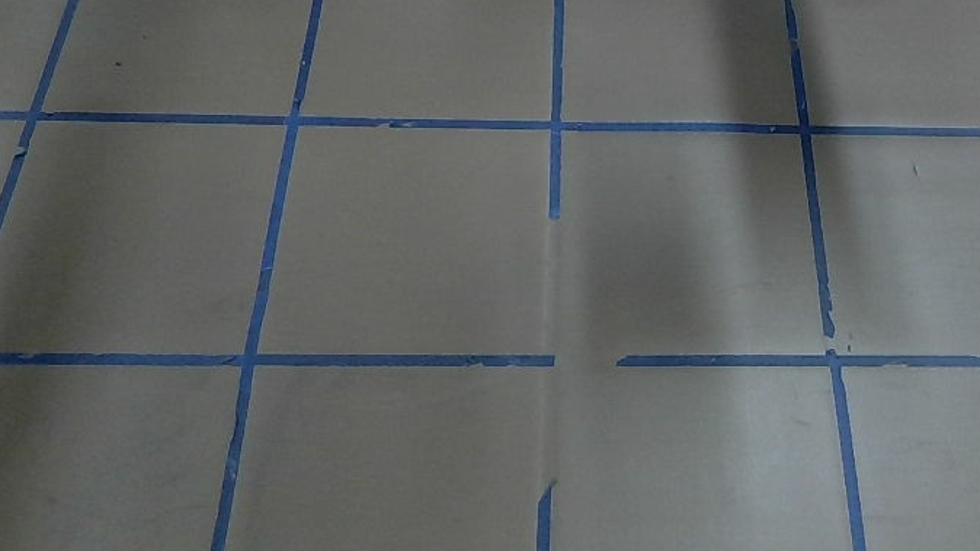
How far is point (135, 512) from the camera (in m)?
0.774
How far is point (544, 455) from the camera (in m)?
0.811
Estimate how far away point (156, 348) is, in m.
0.838
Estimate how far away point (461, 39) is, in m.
1.018
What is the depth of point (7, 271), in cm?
86.9
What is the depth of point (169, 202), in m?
0.907
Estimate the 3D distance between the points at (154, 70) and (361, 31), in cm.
20.0
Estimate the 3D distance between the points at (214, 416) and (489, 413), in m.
0.220
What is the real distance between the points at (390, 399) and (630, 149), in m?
0.316
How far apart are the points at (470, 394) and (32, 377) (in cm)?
35.8
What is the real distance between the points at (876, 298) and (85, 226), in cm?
70.7
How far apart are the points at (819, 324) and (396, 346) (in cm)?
36.4
